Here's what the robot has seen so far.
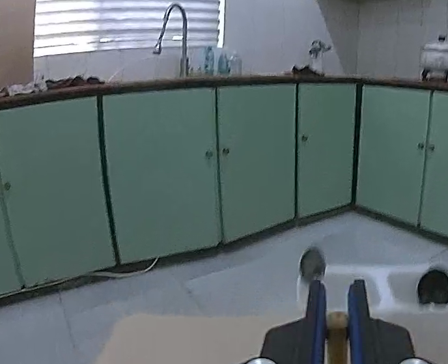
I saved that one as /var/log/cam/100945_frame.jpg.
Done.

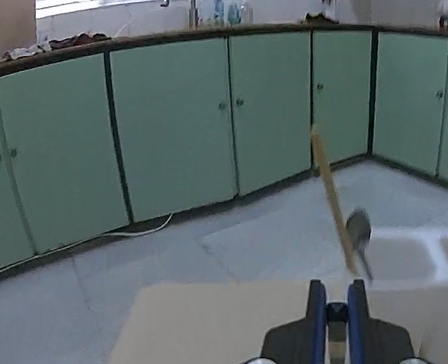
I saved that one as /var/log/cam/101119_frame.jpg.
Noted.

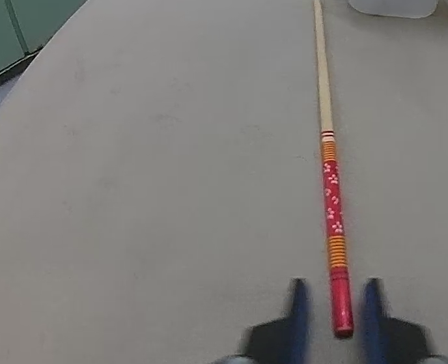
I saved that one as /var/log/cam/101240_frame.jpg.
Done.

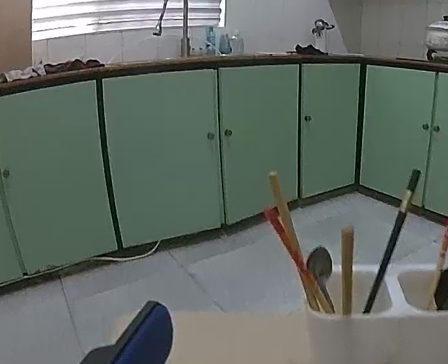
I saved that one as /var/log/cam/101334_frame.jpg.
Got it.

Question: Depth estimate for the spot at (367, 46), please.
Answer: 2.66 m or so.

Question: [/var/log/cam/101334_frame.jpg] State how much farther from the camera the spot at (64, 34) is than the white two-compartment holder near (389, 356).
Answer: That's about 1.51 m.

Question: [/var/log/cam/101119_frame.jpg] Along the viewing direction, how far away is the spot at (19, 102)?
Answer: About 1.29 m from the camera.

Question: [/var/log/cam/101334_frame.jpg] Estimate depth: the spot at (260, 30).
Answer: Approximately 2.31 m.

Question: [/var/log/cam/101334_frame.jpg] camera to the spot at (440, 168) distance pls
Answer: 1.71 m from the camera.

